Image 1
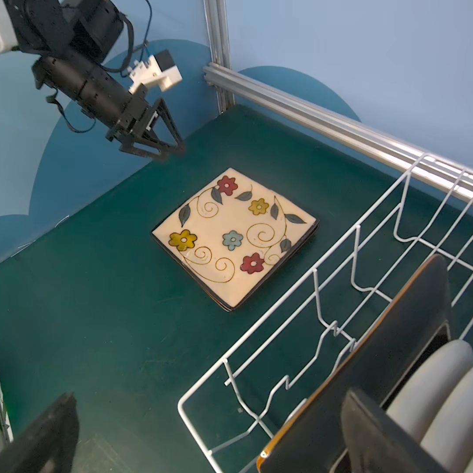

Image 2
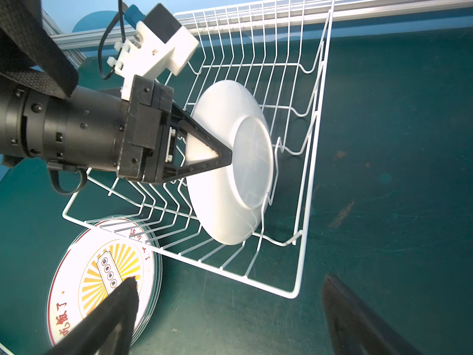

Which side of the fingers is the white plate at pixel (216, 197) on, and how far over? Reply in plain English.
7 millimeters to the left.
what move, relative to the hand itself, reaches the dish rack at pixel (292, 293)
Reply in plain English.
Roughly 64 millimeters to the right, 97 millimeters down and 60 millimeters forward.
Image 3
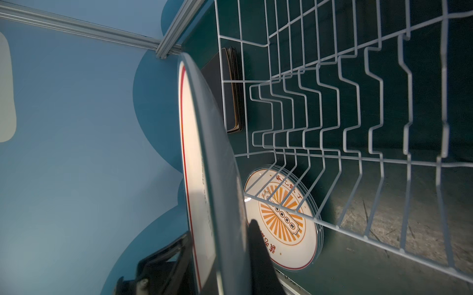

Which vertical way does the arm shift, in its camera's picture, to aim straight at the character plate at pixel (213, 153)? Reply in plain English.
Should be up.
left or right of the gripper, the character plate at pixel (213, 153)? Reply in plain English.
My answer: left.
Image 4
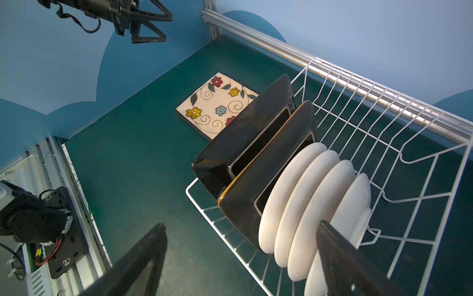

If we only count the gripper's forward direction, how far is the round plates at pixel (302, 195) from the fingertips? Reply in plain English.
Still 97 millimeters.
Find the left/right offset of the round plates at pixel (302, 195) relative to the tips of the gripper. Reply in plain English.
It's 86 millimeters to the right.
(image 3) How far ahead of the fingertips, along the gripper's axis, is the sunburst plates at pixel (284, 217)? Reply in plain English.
188 millimeters from the fingertips.
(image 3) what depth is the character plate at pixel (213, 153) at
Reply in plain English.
75 millimeters or so.
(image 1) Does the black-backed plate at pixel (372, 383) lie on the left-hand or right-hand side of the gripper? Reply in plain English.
Right, judging by the image.
